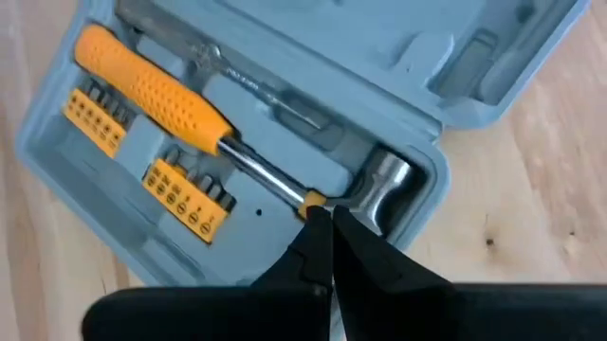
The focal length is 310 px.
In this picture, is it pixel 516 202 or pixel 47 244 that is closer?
pixel 516 202

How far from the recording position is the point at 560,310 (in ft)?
0.113

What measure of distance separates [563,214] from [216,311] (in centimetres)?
13.8

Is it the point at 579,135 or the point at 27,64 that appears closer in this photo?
the point at 579,135

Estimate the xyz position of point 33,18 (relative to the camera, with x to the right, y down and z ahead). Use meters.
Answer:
(-0.184, -0.105, 0.208)

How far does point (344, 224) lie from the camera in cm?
8.8

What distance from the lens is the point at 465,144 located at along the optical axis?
0.422ft

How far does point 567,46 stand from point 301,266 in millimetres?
137

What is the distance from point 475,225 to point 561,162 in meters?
0.040

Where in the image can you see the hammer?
[284,185]

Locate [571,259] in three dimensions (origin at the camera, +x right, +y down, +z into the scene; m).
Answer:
(0.102, 0.033, 0.116)

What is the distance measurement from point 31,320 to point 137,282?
0.297ft

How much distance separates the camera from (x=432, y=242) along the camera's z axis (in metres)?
0.131

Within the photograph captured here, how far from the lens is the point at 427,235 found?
0.132 metres

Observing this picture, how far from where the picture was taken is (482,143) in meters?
0.127

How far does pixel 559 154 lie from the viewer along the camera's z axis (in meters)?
0.119

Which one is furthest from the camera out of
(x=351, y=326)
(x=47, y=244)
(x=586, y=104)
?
(x=47, y=244)

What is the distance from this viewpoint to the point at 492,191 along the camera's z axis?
0.125 metres
